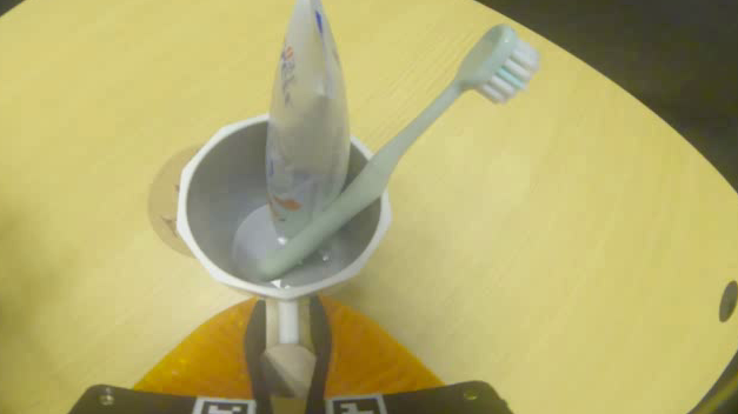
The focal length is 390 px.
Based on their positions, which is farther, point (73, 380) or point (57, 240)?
point (57, 240)

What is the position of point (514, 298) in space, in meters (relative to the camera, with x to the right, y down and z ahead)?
(0.102, 0.074, 0.241)

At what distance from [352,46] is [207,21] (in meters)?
0.148

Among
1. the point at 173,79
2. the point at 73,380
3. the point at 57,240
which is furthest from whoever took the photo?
the point at 173,79

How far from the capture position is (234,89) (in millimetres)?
273

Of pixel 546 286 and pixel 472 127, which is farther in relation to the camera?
pixel 472 127

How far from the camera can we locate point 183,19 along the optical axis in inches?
11.65

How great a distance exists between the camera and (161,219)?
0.754 ft

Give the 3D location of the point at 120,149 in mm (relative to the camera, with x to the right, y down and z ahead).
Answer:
(-190, -44, 242)

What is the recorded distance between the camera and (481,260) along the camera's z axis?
0.249 m

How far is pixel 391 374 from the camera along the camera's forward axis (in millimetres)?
97

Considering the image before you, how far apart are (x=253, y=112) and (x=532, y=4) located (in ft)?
1.136

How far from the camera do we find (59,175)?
0.746 ft

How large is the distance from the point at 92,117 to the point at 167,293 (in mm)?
187

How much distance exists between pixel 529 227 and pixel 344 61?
0.213 m

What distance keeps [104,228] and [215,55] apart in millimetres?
192

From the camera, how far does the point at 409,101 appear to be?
289mm

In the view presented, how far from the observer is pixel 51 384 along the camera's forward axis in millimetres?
172

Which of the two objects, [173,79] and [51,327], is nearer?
[51,327]

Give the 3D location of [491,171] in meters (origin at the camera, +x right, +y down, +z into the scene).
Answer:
(0.093, -0.027, 0.275)

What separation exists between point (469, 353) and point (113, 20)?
475 mm

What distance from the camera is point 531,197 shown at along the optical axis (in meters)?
0.270

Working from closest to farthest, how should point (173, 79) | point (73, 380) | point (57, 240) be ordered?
point (73, 380)
point (57, 240)
point (173, 79)
